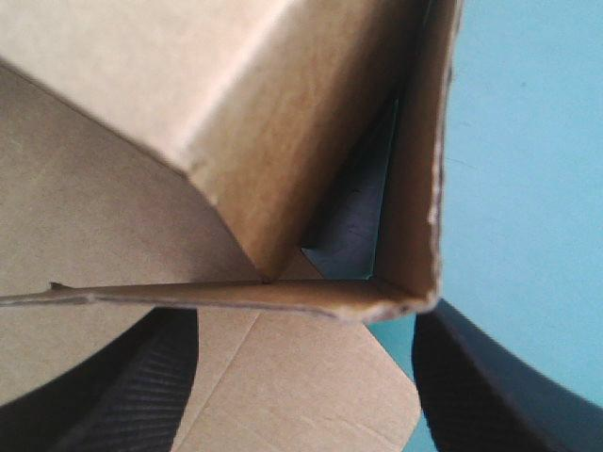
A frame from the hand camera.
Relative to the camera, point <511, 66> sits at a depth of 0.252 m.
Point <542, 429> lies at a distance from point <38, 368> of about 0.270 m.
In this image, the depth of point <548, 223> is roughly 0.241 m.
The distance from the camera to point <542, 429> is 0.066 m.
